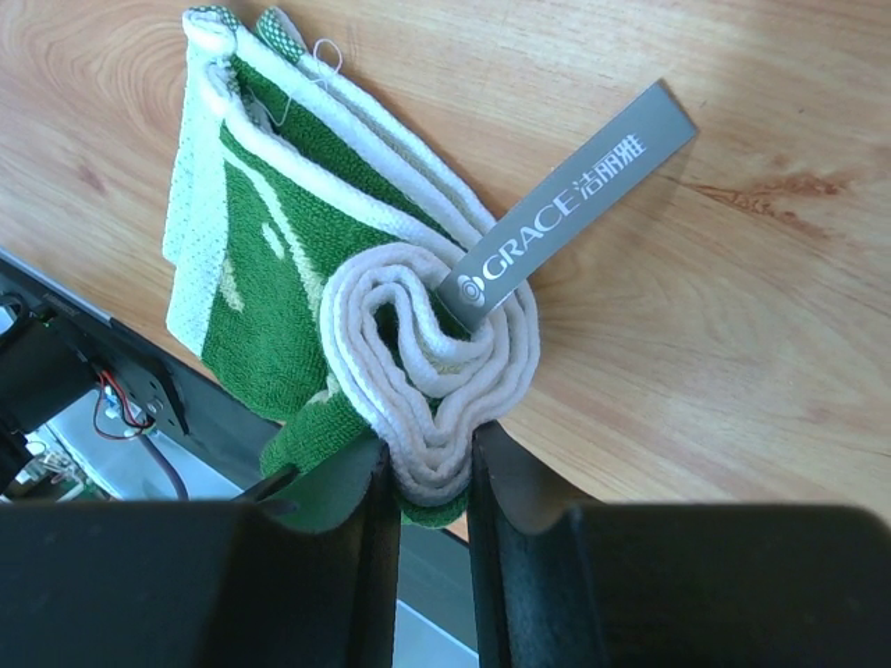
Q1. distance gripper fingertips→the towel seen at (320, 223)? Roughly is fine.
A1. Roughly 6 centimetres.

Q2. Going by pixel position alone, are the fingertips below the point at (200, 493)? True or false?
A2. False.

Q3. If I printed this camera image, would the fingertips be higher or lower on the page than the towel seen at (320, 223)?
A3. Lower.

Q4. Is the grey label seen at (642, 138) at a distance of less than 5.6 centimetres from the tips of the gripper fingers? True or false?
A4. False.

